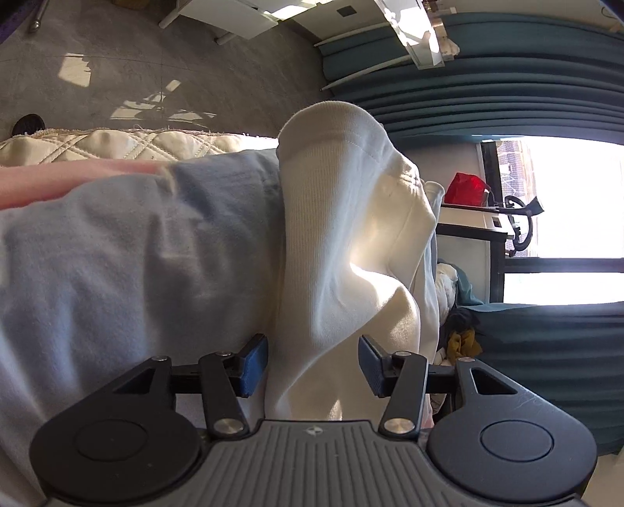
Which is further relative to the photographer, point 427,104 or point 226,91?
point 427,104

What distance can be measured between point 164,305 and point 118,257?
31 mm

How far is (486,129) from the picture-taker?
128.9cm

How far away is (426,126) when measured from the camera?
58.20 inches

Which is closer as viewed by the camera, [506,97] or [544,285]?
[506,97]

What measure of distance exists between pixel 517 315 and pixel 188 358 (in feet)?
5.851

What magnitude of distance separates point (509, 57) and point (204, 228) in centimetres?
195.3

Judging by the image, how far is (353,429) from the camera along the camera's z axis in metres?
0.061

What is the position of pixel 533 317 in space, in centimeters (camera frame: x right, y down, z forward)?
(126.9, 27.0, 135.1)

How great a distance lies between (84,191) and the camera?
0.099 m

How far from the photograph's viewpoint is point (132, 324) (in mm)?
105

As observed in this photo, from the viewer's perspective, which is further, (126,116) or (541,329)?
(541,329)

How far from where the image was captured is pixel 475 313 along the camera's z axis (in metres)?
1.481

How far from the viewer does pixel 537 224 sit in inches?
58.11

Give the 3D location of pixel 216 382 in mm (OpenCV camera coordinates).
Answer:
(-30, 33, 80)

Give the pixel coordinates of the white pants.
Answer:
(343, 234)

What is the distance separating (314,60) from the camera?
154.6 centimetres

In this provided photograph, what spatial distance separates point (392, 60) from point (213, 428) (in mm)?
1817
